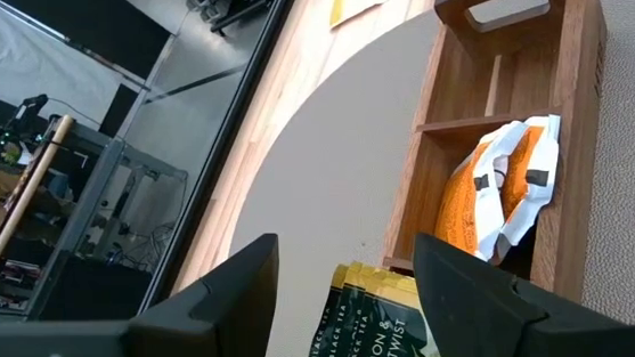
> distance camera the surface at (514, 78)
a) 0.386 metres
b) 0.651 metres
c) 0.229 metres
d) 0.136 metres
c
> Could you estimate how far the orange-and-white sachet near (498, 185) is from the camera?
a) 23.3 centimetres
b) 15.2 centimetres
b
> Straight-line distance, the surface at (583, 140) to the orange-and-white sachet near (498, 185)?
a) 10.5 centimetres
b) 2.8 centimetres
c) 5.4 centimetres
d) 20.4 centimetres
c
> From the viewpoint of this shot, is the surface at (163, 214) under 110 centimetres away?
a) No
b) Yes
a
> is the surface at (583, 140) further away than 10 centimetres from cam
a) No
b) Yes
b
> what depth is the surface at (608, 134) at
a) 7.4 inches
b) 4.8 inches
a
